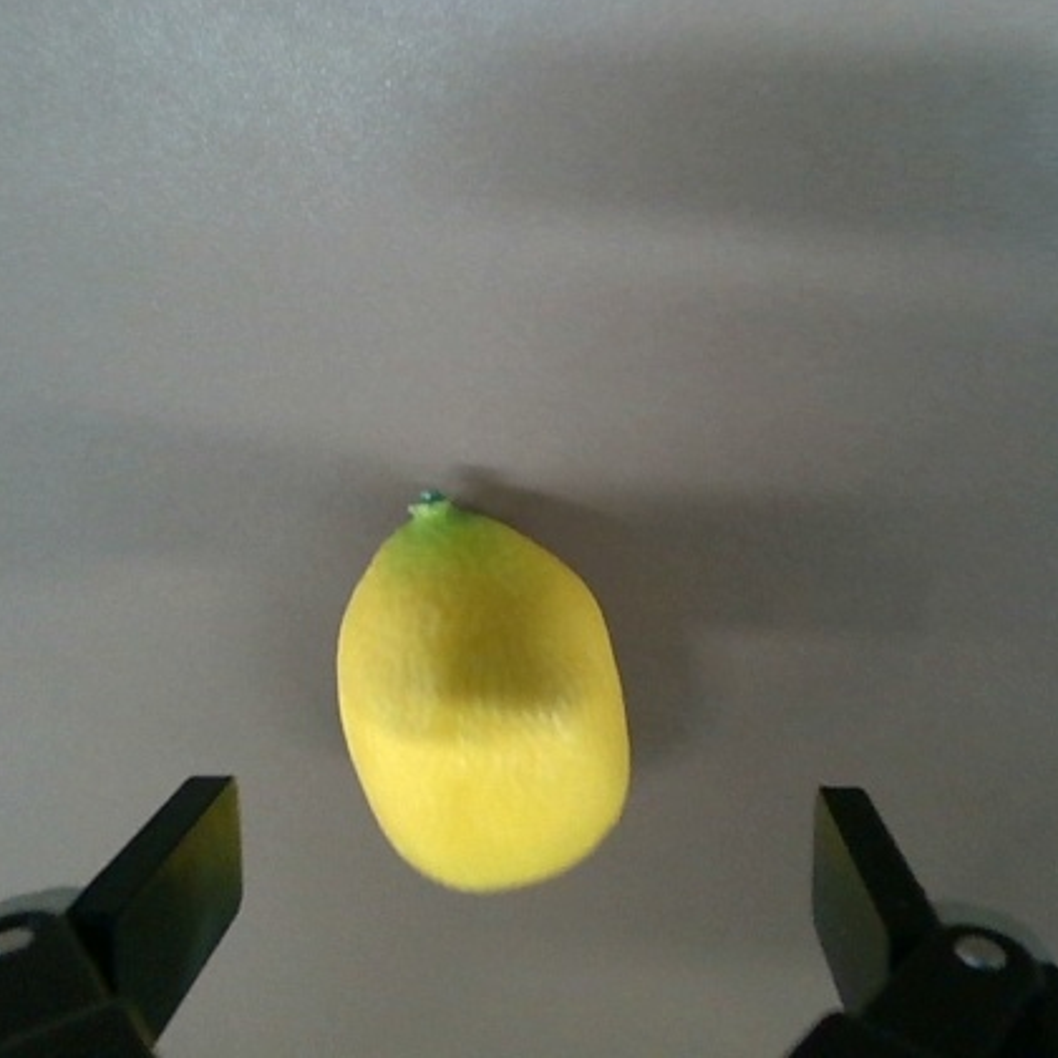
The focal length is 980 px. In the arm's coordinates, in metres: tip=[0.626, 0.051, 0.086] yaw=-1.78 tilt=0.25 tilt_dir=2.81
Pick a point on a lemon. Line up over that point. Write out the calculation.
Lemon: at (484, 716)
Where the gripper would land: (543, 716)
Offset right in the picture ~ -0.011 m
Offset up in the picture ~ 0.001 m
Picture right, in the arm's axes = (cos(yaw), sin(yaw)) = (cos(-1.78), sin(-1.78)) = (-0.208, -0.978)
Picture up, in the arm's axes = (-sin(yaw), cos(yaw)) = (0.978, -0.208)
Move = offset right * picture right + offset up * picture up = -0.011 * (-0.208, -0.978) + 0.001 * (0.978, -0.208) = (0.003, 0.011) m
Goal = tip + move = (0.626, 0.051) + (0.003, 0.011) = (0.629, 0.062) m
Length of the move = sqrt(0.003**2 + 0.011**2) = 0.011 m
Already lined up (within 0.02 m)? 0.011 < 0.02, so yes
